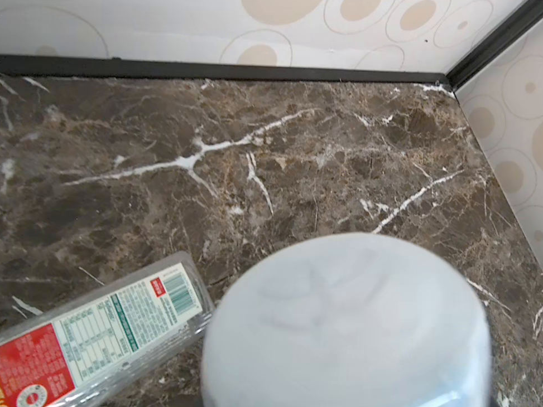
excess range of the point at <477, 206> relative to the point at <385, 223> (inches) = 3.1
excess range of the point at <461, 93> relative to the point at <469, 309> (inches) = 24.0
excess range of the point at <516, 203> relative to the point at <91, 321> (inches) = 14.2
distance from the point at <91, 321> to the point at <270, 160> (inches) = 9.0
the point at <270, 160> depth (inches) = 17.1
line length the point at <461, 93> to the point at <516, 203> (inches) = 9.0
